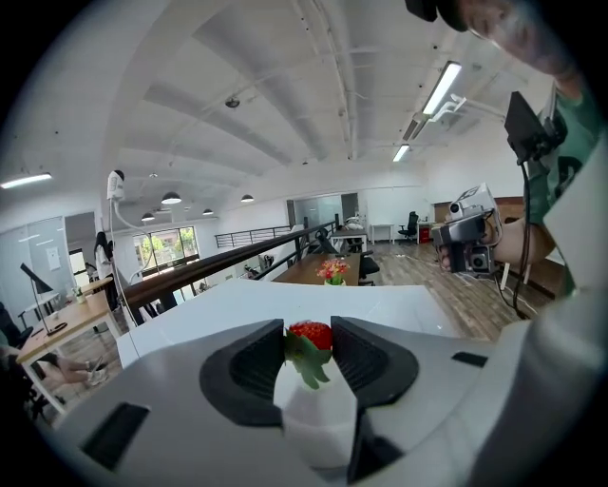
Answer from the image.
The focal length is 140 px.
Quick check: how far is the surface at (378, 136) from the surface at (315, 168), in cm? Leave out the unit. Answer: 274.6
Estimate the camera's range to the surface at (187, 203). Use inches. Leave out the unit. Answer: 208.2
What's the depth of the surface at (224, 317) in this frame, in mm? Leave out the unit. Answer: 213
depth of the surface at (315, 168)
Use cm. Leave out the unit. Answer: 541.9
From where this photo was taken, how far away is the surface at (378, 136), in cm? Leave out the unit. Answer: 323.7
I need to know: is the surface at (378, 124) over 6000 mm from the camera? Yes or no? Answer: no
